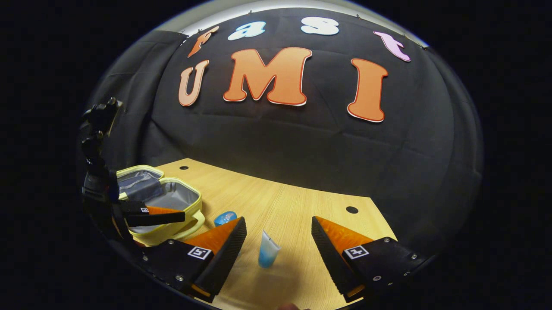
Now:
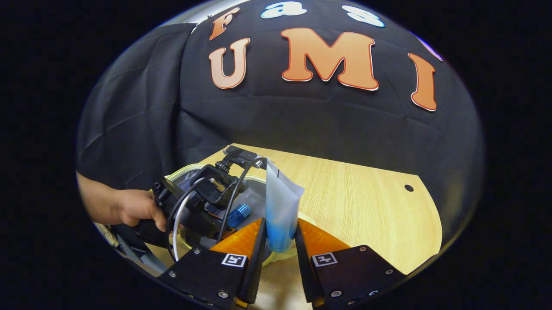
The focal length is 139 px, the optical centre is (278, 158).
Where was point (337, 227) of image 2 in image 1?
hidden
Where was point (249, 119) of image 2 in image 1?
[197, 135]
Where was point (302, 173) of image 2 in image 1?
[228, 190]
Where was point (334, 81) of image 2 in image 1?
[264, 99]
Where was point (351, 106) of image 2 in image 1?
[279, 124]
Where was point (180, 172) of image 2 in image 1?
[131, 169]
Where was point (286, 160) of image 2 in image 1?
[221, 177]
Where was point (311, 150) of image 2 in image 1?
[245, 168]
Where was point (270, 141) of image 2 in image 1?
[214, 158]
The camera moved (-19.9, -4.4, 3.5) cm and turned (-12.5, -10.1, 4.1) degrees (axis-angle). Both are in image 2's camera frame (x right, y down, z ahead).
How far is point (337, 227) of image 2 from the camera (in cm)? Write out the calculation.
In image 1: hidden, so can't triangulate
Depth by eye ≈ 31.9 cm
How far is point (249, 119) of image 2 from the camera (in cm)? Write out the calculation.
In image 1: (197, 135)
Lens distortion: too large to triangulate
Depth by eye ≈ 65.4 cm
